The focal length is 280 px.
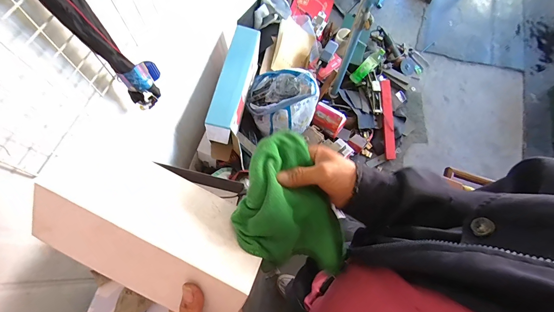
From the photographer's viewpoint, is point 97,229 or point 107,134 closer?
point 97,229

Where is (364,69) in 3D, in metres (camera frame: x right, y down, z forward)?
(0.466, -0.459, 1.491)

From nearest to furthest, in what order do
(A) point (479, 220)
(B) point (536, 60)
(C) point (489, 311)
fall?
(C) point (489, 311)
(A) point (479, 220)
(B) point (536, 60)

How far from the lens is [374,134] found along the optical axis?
1532 mm

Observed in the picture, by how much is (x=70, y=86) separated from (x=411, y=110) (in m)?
1.564

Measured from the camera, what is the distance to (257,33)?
1.086 m

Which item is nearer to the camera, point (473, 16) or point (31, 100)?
point (31, 100)

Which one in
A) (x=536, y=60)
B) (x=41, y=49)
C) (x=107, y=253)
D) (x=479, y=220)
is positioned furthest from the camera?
(x=536, y=60)

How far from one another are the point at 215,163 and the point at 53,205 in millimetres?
888

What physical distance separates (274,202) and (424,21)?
5.926 feet

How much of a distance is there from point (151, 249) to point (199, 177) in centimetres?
34.3

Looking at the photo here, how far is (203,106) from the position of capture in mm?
1110

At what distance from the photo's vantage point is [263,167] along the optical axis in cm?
34.4

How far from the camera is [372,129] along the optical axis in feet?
4.961

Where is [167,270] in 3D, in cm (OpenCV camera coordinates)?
(-11.5, 11.9, 29.3)

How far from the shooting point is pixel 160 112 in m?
0.895

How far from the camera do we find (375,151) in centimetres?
153.4

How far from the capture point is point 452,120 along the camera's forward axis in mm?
1576

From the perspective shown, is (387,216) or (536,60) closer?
(387,216)

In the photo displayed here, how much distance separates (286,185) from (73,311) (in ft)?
2.496

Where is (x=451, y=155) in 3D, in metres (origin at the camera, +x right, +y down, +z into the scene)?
(0.942, -0.001, 1.508)

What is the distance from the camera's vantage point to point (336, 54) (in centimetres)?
138.3

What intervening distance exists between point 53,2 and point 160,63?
39.8 centimetres
